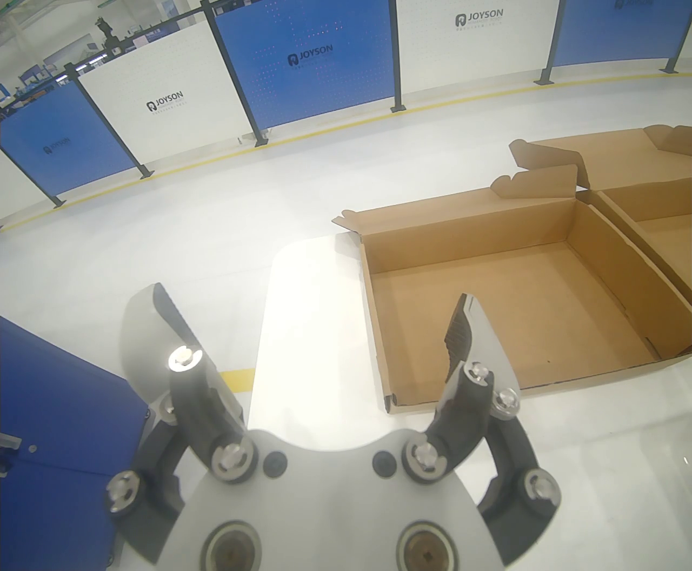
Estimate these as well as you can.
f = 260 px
Of the white table at pixel column 303, row 351 and the dark blue panel at pixel column 60, row 395, the camera is farther from the dark blue panel.
Along the camera's viewing axis, point column 602, row 402 is 245 mm out.
In camera coordinates, point column 243, row 120 has a depth of 2704 mm.
